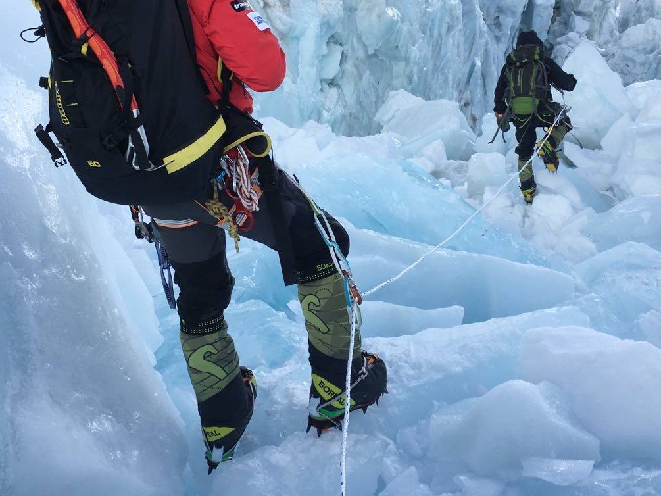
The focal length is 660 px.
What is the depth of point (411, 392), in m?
2.04
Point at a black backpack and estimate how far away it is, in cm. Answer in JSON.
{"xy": [123, 68], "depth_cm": 142.7}
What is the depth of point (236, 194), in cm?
164.2
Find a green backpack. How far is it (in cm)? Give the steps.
Position in the image: (526, 80)
Opposite edges: (525, 116), (526, 45)
Apparent size = sqrt((526 - 525)^2 + (116 - 45)^2) = 71 px
True size: about 50.0 cm
Depth = focal length * true size / apparent size = 660 * 50.0 / 71 = 464.8 cm
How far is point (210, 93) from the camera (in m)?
1.61
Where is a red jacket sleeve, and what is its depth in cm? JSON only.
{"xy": [241, 35], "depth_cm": 146.3}
